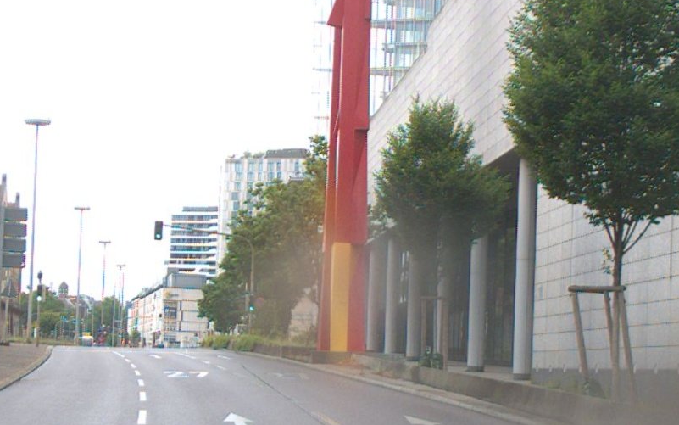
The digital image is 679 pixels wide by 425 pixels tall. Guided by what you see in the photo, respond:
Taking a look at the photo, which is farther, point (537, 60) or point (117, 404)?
point (117, 404)

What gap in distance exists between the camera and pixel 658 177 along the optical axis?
69.8ft

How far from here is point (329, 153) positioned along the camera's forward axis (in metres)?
54.6

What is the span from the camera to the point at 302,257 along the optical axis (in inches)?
2642

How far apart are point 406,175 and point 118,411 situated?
53.1 ft

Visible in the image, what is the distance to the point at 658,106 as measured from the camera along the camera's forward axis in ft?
76.8

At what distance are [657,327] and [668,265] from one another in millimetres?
1491

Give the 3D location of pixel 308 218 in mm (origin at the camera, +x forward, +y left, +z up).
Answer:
(65243, 1445, -267)

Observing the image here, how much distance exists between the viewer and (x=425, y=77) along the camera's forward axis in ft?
215

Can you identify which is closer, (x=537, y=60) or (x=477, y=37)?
(x=537, y=60)

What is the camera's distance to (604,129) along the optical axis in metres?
21.1

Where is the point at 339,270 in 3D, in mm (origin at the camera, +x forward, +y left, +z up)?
(50370, 1, -2021)

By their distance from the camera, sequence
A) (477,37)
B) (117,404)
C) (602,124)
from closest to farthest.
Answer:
(602,124) < (117,404) < (477,37)

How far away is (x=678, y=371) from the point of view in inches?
1202

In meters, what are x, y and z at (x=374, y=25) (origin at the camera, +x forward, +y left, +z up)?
(52.04, -1.27, 6.64)

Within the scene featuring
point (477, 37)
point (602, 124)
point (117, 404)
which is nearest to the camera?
point (602, 124)

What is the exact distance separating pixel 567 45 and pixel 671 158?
2325 mm

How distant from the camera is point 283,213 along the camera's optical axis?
64.8m

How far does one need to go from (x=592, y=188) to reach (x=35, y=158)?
57028 millimetres

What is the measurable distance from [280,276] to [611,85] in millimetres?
57865

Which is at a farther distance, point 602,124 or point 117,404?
point 117,404

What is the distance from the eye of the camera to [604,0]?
71.2ft

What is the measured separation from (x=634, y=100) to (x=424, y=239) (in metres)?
16.4
